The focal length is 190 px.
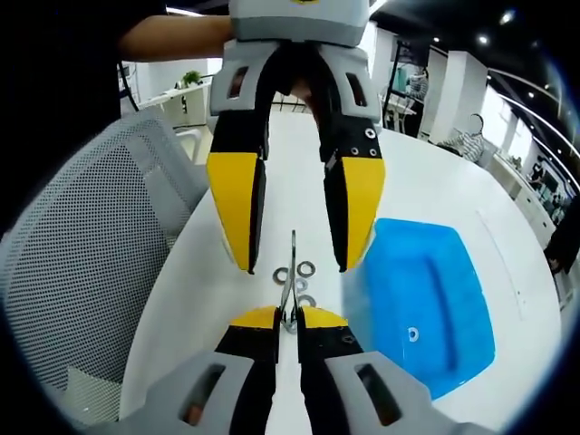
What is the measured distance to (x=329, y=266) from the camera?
19.2 cm

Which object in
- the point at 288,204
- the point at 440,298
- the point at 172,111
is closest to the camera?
the point at 440,298

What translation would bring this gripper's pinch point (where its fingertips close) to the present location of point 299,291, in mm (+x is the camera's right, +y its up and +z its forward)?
(4, -3, 46)

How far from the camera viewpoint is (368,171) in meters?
0.07

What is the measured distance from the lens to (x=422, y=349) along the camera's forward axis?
12.1 cm

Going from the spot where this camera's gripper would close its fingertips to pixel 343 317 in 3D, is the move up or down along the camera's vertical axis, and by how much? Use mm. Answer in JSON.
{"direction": "down", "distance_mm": 25}

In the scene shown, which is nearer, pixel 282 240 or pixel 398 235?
pixel 398 235

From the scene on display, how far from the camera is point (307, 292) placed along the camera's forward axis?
0.561 feet

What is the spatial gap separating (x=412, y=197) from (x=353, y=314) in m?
0.25

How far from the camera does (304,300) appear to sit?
165mm

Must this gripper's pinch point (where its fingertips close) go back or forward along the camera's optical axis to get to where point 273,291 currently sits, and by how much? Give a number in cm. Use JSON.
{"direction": "forward", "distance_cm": 4.3}

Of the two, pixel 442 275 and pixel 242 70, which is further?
pixel 442 275

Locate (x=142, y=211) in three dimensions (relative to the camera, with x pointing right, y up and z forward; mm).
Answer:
(-182, 13, 184)

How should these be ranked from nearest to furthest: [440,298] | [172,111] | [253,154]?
[253,154], [440,298], [172,111]

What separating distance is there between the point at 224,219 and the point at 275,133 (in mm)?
441

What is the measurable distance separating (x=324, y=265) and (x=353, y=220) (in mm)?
127

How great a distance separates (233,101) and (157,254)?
21.5 centimetres

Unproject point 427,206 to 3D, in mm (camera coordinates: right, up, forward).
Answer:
(247, 29, 284)

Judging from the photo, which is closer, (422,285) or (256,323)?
(256,323)

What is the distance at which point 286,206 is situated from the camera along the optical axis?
0.834ft

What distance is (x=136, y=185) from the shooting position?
175 mm

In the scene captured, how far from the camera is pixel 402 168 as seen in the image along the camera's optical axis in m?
0.38

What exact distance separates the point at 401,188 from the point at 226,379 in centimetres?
37.2

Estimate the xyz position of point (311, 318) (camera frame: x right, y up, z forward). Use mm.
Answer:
(11, -51, 92)

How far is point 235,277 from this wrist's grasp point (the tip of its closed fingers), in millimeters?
78

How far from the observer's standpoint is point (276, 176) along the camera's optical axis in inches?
12.02

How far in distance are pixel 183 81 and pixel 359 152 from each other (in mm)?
4075
